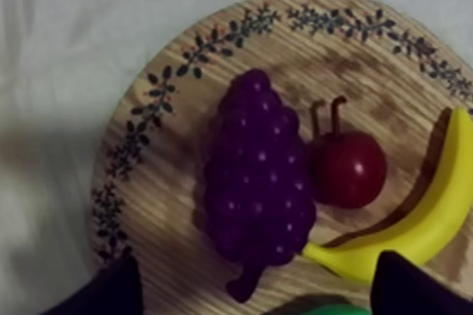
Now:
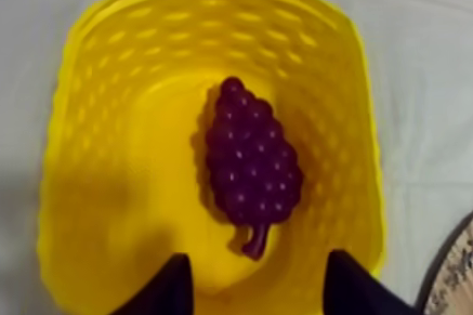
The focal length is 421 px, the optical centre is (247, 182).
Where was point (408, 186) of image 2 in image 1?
[48, 71]
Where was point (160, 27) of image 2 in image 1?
out of view
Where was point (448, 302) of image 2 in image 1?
[121, 198]
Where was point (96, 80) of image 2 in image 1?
out of view
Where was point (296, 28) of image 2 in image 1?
out of view
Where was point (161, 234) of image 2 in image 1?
out of view
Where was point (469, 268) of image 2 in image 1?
[143, 145]
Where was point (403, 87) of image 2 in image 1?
out of view
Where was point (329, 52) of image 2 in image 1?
out of view
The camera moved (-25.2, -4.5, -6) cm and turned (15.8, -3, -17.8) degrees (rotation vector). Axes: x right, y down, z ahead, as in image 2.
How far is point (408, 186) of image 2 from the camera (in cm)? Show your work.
In image 1: (48, 71)
Lens distortion: too large to triangulate
Depth by eye ≈ 35.3 cm
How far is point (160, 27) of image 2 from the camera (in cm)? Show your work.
In image 1: out of view, so can't triangulate
Depth by eye ≈ 29.1 cm
